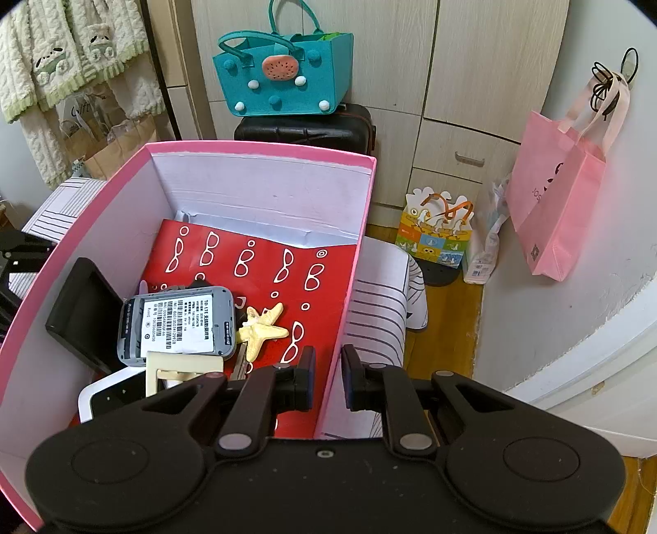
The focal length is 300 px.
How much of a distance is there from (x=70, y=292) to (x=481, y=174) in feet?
3.59

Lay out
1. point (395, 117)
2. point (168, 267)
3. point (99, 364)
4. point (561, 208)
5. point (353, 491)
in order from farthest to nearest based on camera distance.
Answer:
1. point (395, 117)
2. point (561, 208)
3. point (168, 267)
4. point (99, 364)
5. point (353, 491)

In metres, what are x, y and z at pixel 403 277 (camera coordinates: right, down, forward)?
(0.077, -0.006, 0.293)

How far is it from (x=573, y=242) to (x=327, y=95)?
64.8 centimetres

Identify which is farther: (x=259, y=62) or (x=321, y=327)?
(x=259, y=62)

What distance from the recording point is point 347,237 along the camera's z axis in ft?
0.90

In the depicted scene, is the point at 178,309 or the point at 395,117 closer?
the point at 178,309

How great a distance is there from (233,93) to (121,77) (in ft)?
2.10

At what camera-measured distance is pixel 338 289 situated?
240 mm

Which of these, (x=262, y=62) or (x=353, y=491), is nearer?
(x=353, y=491)

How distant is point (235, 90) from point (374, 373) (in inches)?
33.03

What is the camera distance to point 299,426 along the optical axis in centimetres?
17.9

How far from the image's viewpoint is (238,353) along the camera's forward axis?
22.3cm

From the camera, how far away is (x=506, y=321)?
2.526 ft

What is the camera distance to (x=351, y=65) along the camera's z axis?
27.81 inches

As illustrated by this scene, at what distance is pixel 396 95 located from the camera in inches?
30.03

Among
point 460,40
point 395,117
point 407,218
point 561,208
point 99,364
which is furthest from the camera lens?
point 407,218

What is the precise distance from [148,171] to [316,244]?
17.9 centimetres

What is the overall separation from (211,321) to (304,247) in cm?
11.1

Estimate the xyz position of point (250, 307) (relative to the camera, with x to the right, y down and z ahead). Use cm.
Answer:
(-6.2, 1.9, 25.3)

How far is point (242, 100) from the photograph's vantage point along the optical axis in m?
0.70

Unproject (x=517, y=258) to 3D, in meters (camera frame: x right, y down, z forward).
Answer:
(0.582, -0.079, 0.792)

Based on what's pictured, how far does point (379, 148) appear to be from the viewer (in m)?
0.94
